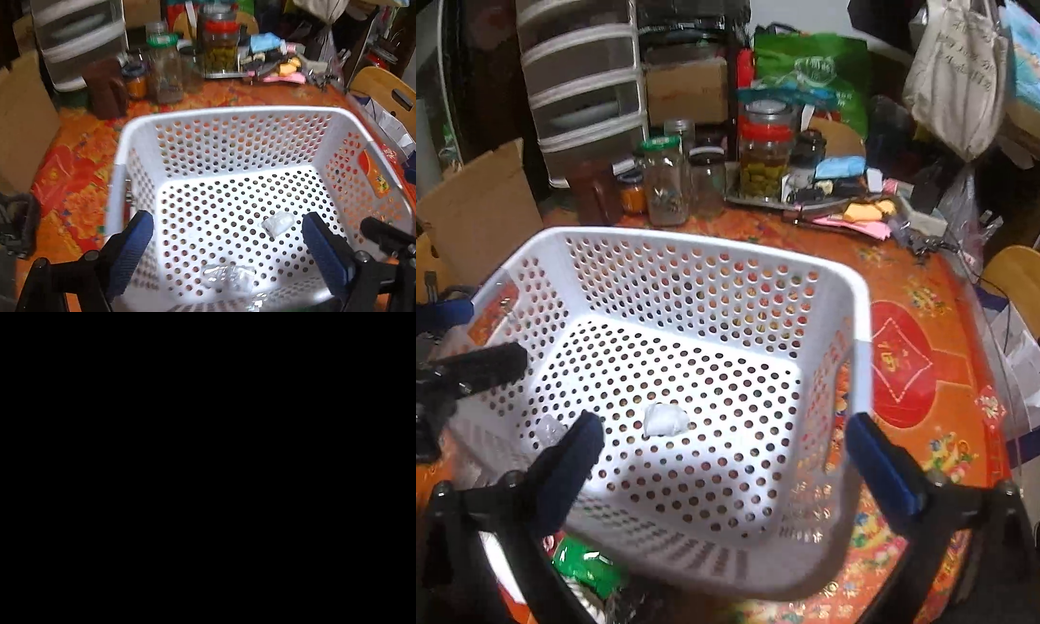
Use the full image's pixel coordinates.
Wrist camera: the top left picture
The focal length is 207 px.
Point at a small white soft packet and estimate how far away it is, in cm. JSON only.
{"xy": [278, 224], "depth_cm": 24.7}
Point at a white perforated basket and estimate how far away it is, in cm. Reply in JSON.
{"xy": [219, 119], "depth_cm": 24.3}
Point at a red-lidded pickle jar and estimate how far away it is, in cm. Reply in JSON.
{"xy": [221, 45], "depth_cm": 45.9}
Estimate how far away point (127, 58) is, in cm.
41.1
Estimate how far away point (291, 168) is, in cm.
33.2
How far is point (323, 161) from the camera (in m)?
0.32
